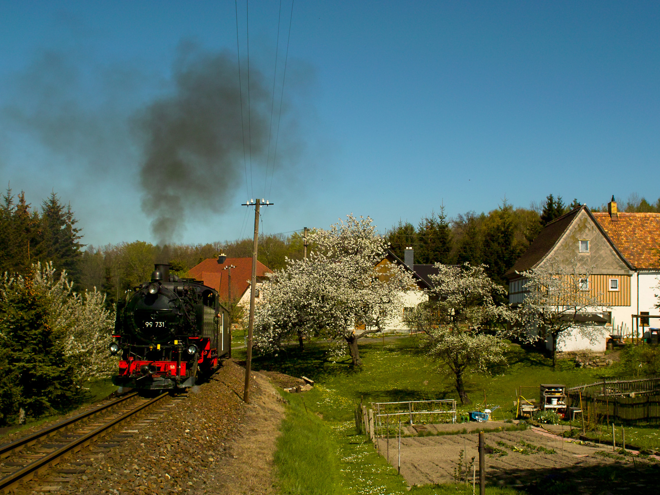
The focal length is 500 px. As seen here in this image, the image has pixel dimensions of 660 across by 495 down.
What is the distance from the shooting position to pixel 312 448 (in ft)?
48.8

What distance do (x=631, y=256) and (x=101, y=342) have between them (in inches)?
1510

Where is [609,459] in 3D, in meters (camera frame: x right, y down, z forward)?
(7.67, 5.83, 13.51)

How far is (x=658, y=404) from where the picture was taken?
18790 mm

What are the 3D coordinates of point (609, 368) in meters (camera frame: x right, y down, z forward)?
(17.59, 7.64, 31.00)

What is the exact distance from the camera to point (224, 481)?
973 cm

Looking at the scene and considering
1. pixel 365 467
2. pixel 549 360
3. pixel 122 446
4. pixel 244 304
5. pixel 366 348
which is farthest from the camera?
pixel 244 304

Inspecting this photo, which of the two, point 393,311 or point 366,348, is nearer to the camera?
point 393,311

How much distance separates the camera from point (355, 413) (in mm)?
20729

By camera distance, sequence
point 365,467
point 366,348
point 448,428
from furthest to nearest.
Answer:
1. point 366,348
2. point 448,428
3. point 365,467

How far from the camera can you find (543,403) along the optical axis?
2146cm

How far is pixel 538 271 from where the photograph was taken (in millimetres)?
36433

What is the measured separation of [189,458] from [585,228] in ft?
118

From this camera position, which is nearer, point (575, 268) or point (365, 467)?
point (365, 467)

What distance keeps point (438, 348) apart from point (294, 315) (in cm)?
1326

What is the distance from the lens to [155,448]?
1008 centimetres

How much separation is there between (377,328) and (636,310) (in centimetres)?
1908

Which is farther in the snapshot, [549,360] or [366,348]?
[366,348]

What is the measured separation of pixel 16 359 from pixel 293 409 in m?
13.1

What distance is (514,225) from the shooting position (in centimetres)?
6917

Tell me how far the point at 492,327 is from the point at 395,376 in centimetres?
1435

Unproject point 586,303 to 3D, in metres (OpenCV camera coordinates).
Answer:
(18.04, 3.95, 34.62)

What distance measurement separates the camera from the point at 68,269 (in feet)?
192
